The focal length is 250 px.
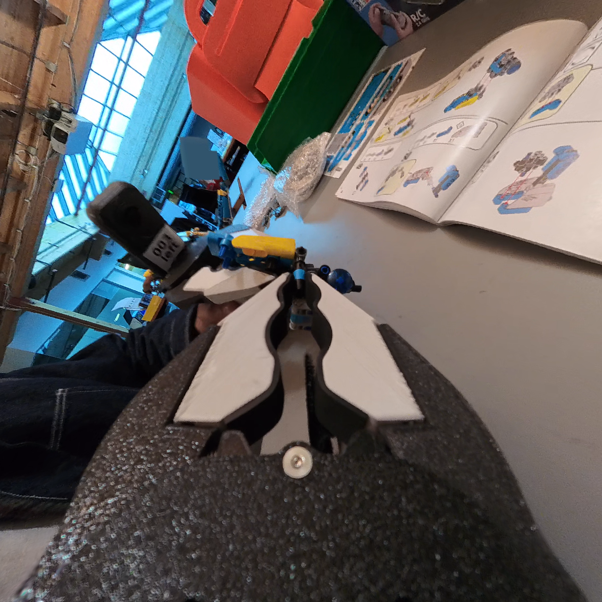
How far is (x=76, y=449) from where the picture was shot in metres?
0.333

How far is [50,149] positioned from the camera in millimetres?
3881

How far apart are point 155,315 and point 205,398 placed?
3621 mm

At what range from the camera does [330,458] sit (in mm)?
53

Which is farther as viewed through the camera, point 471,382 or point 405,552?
point 471,382

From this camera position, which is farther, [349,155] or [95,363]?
[95,363]

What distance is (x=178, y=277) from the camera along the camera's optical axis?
8.96 inches

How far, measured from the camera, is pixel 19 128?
3504 millimetres

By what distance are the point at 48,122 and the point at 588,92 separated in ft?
18.266

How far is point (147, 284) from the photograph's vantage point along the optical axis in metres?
2.311

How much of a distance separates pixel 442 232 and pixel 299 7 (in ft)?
2.265

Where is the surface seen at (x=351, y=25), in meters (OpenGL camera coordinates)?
(0.079, 0.428, -0.393)

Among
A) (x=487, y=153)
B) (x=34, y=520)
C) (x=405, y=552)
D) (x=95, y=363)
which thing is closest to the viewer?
(x=405, y=552)

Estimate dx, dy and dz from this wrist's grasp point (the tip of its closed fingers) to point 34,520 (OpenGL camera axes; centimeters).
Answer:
(-29.3, -25.7, -12.6)

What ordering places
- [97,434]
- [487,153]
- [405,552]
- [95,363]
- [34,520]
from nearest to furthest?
1. [405,552]
2. [487,153]
3. [34,520]
4. [97,434]
5. [95,363]

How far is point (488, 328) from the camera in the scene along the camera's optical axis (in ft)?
0.416

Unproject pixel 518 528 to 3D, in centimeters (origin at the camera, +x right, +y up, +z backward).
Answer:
(3.9, -4.1, -4.6)

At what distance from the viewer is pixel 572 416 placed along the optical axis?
93mm

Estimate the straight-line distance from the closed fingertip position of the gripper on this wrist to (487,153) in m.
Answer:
0.146

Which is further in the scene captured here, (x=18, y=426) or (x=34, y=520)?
(x=18, y=426)

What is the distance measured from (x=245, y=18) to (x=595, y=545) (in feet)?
2.652

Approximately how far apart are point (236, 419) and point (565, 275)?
0.481ft

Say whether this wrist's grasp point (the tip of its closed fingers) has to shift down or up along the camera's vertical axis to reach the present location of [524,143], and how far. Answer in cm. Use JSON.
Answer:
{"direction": "up", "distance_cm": 7.0}

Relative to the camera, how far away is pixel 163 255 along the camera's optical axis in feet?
0.841

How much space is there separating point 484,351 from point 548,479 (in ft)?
0.169

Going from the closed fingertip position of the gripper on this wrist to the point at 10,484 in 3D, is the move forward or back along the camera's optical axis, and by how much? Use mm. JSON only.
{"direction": "forward", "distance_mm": 127}

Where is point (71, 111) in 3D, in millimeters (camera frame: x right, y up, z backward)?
(-3385, 2806, -3733)
